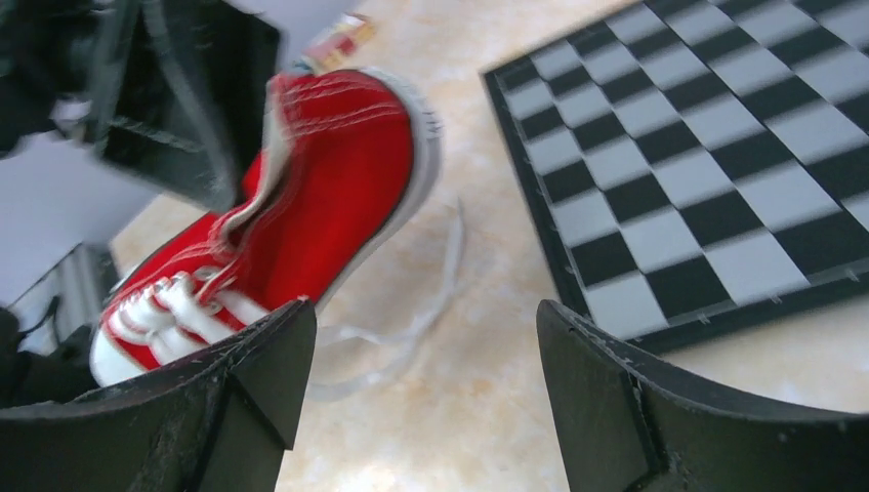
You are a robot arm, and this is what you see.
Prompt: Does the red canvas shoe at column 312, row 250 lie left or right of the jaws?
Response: left

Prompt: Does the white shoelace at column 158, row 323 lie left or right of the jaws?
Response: left

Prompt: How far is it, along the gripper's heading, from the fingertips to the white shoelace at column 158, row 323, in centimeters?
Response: 3 cm

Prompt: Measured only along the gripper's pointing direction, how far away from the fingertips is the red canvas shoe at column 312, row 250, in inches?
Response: 2 in

